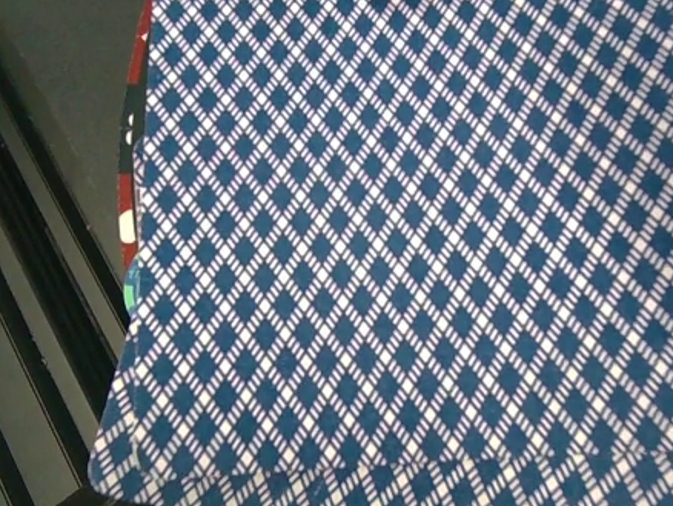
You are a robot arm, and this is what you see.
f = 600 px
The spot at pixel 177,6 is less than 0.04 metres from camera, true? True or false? false
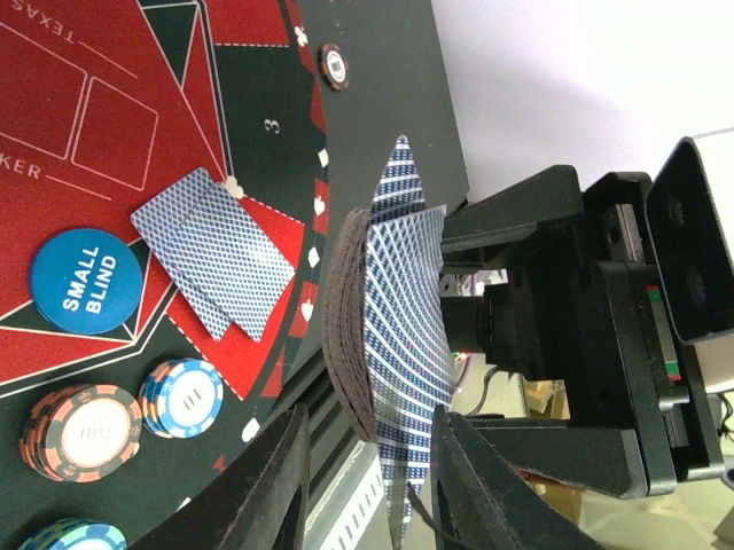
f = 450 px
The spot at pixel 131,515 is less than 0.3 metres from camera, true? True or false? true
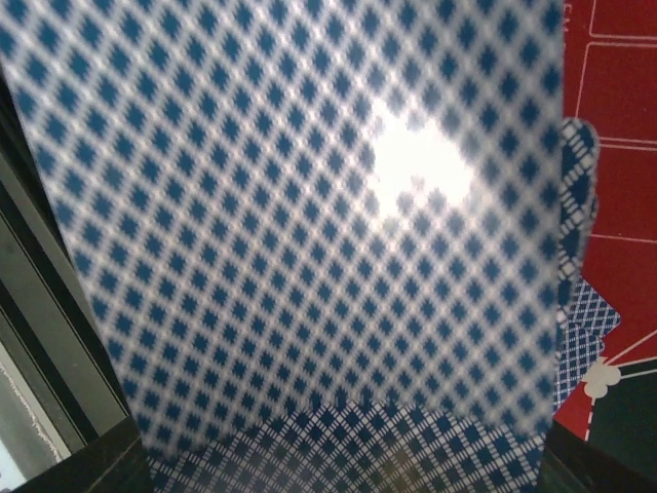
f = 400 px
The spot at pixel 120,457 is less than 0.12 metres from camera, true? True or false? true
